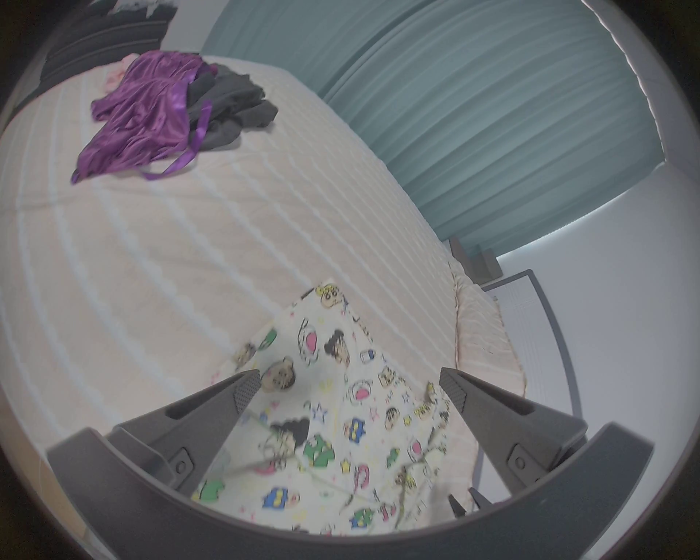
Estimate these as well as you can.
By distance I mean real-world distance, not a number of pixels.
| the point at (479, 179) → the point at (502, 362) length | 112cm |
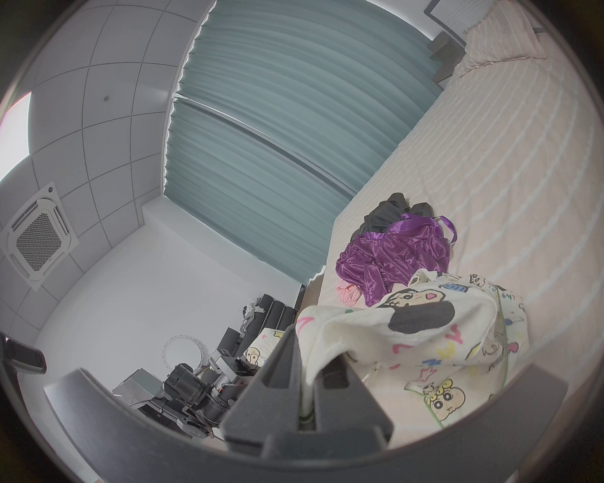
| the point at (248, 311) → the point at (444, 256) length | 225cm |
